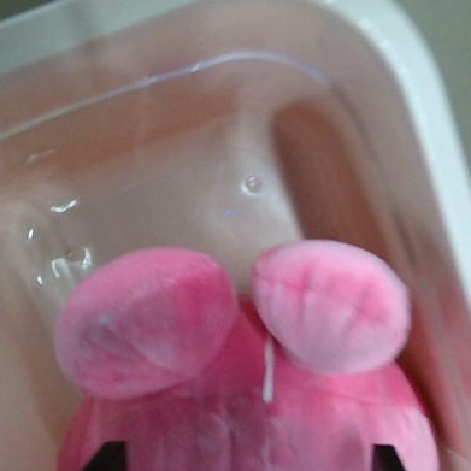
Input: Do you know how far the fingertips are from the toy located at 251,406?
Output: Distance is 2.0 cm.
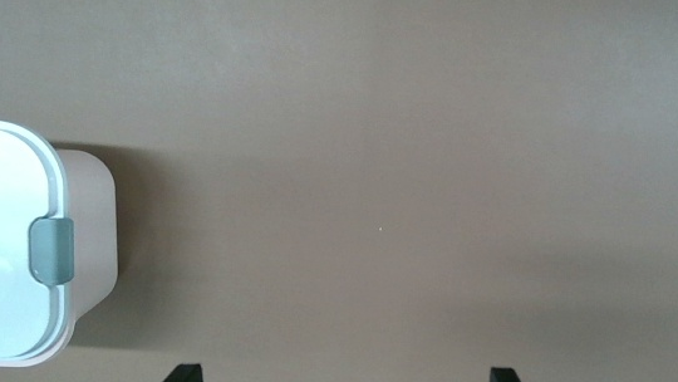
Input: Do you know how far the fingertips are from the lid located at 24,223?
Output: Distance is 44.8 cm.
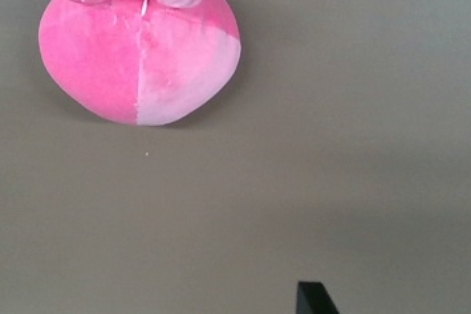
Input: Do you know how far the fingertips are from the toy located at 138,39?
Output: Distance is 27.5 cm.
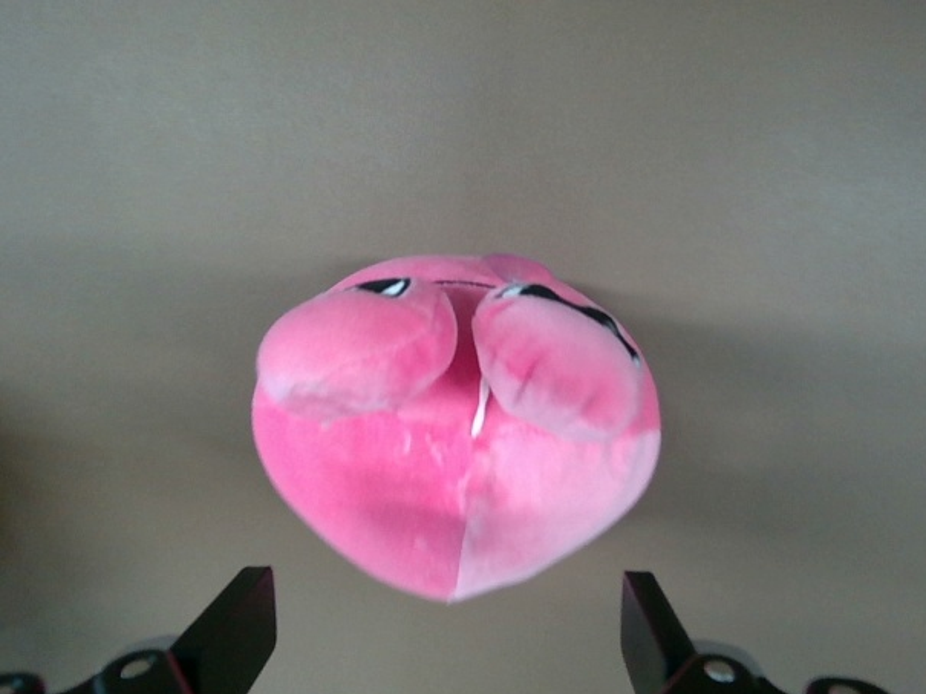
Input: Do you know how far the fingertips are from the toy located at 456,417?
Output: Distance is 5.4 cm.
